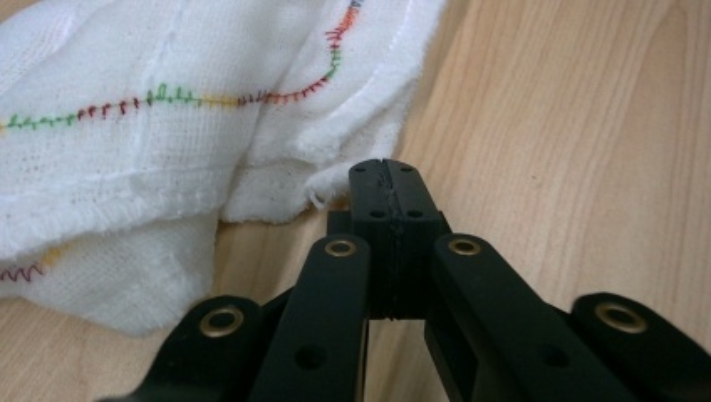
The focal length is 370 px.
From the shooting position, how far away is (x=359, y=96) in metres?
0.119

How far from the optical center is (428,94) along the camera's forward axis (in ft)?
0.416

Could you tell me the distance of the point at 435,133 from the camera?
121 mm

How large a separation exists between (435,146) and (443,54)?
0.039 meters

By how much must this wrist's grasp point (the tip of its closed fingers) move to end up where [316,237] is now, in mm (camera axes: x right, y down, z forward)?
(-17, 15, 2)

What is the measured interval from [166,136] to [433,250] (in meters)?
0.068

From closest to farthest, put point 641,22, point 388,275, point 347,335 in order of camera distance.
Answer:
point 347,335, point 388,275, point 641,22

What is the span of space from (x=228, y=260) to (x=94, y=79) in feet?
0.192

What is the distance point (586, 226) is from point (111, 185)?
128mm

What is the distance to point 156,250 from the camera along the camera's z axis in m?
0.090

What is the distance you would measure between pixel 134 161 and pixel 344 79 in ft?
0.220

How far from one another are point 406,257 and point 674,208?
90 millimetres

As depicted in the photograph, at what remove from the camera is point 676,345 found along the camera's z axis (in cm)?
5.2

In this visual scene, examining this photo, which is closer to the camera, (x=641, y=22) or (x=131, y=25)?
(x=131, y=25)

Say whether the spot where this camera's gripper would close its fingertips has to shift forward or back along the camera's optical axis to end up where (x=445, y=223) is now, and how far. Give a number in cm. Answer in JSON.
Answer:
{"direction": "back", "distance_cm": 2.1}

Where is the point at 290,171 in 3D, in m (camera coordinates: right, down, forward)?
(-0.021, -0.009, 0.116)

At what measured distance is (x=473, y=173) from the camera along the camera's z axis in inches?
4.55

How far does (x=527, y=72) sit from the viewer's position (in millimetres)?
128

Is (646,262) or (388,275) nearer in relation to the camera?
(388,275)

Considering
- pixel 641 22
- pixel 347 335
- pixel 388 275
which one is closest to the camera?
pixel 347 335

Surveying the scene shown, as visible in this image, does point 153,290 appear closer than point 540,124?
Yes

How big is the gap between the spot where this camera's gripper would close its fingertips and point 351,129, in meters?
0.019

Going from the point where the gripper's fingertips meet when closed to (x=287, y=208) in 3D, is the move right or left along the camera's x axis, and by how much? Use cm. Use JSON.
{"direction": "left", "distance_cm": 2.6}

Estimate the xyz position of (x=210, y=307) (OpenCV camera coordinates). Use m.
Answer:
(-0.025, 0.019, 0.063)

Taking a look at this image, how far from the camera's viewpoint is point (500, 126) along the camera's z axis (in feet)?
0.398

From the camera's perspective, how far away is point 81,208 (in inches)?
3.20

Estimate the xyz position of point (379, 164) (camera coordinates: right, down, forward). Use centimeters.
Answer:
(0.7, -1.1, 10.8)
